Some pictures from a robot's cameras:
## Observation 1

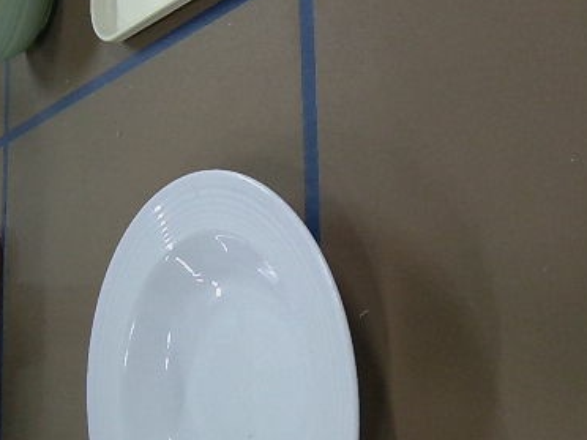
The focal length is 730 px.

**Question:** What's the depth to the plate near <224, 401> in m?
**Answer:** 0.38 metres.

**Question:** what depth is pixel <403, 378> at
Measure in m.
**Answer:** 0.31 metres.

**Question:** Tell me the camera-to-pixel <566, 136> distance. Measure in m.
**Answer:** 0.26 metres.

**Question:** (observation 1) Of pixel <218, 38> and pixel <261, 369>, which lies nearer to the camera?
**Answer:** Pixel <261, 369>.

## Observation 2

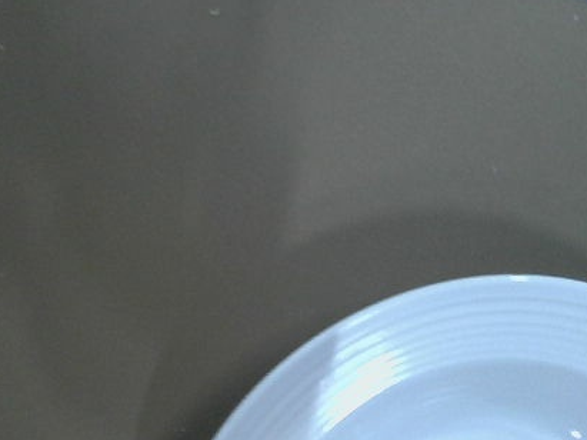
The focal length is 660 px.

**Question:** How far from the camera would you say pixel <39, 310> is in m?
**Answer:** 0.23 metres.

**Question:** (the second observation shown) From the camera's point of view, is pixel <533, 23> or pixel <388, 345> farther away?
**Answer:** Pixel <533, 23>.

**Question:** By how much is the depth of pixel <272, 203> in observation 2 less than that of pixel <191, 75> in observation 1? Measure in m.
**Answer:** 0.21 metres.

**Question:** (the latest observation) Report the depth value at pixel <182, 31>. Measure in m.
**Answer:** 0.23 metres.

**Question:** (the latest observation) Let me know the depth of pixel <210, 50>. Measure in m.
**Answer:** 0.23 metres.

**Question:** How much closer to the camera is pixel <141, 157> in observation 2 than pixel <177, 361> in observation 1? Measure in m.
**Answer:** 0.18 metres.

